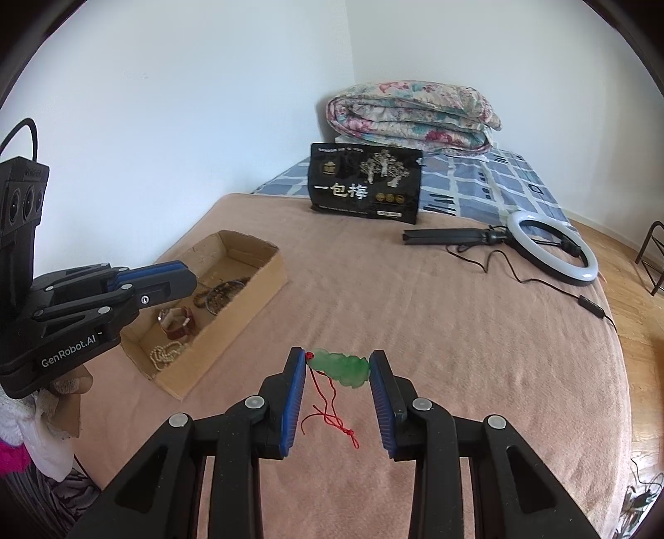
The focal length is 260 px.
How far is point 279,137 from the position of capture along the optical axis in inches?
31.21

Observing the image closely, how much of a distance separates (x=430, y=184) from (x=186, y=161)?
67.9cm

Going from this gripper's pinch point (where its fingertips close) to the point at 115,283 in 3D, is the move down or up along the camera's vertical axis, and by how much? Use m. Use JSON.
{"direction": "up", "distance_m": 0.039}

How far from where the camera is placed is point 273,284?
36.7cm

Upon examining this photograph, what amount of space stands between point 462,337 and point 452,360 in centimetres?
3.8

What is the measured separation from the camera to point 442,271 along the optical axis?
385 millimetres

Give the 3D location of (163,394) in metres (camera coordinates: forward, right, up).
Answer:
(0.269, -0.232, -0.144)

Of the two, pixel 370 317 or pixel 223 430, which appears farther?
pixel 370 317

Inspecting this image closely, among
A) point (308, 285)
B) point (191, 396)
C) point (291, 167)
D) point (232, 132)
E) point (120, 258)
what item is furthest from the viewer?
point (291, 167)

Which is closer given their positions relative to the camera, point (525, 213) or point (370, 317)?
point (370, 317)

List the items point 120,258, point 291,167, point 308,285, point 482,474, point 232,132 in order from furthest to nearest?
point 291,167 > point 232,132 > point 120,258 > point 308,285 > point 482,474

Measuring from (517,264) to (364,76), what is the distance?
141.2 cm

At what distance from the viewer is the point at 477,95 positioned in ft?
2.155

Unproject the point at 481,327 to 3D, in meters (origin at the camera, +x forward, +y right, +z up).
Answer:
(0.301, 0.198, -0.053)

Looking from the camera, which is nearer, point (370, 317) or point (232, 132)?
point (370, 317)

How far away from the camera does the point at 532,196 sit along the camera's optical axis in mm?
622

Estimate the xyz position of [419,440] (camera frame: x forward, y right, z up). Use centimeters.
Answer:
(6.3, 2.5, -4.5)

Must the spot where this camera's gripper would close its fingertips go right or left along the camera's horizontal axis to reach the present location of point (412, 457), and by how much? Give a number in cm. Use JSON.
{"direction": "right", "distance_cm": 2.3}

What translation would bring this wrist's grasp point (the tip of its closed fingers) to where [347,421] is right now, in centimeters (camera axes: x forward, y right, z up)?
(11.0, 1.3, -10.2)

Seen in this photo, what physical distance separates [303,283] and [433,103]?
0.899 meters

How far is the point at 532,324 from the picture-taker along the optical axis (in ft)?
0.948

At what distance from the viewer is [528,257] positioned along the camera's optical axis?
0.378 meters

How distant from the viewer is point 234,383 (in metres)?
0.280

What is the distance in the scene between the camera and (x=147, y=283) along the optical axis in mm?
122

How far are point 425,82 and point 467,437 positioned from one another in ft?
3.815

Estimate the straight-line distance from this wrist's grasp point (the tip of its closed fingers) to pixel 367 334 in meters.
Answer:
0.193

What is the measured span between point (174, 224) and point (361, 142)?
2.762ft
